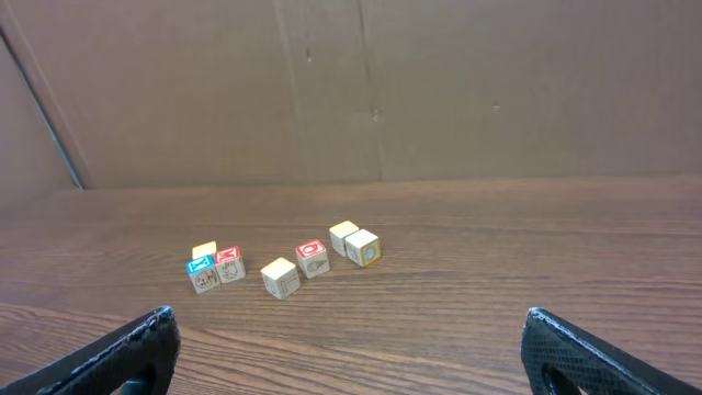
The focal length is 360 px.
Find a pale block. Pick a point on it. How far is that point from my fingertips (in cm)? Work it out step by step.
Where the fingertips would meet: at (347, 326), depth ≈ 9.5 cm
Pale block: at (313, 261), depth ≈ 41.8 cm
Forward = object depth - fingertip depth = 41.8 - 9.5 = 32.3 cm
Right of the fingertips ≈ -4.0 cm
Down from the fingertips ≈ 4.2 cm
Straight-line distance = sqrt(forward^2 + right^2 + down^2) = sqrt(32.3^2 + (-4.0)^2 + 4.2^2) = 32.8 cm
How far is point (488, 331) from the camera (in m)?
0.312
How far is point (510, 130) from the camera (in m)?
0.553
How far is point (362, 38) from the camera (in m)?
0.563
